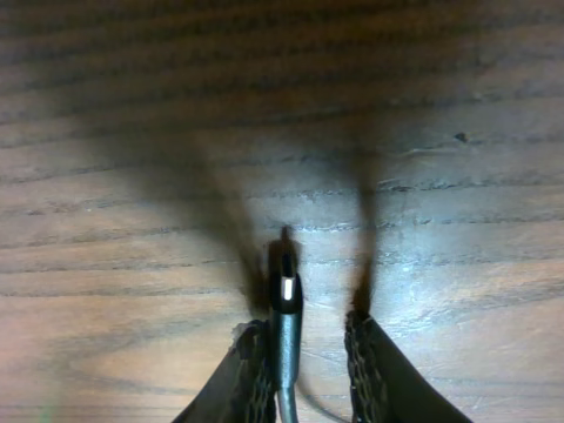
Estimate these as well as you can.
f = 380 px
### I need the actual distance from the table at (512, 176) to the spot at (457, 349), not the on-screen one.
0.066 m

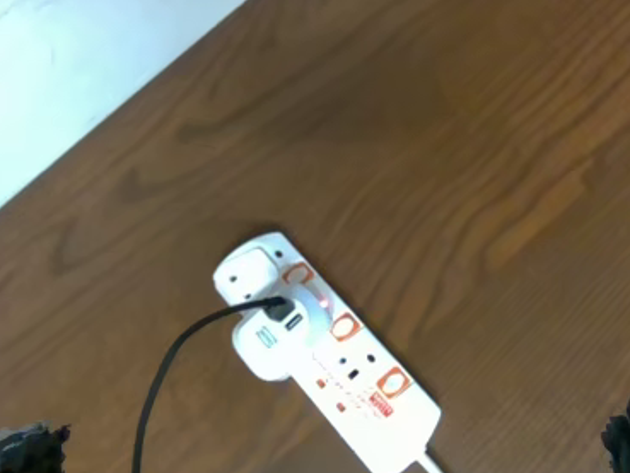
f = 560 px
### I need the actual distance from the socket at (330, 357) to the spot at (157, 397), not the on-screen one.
0.152 m

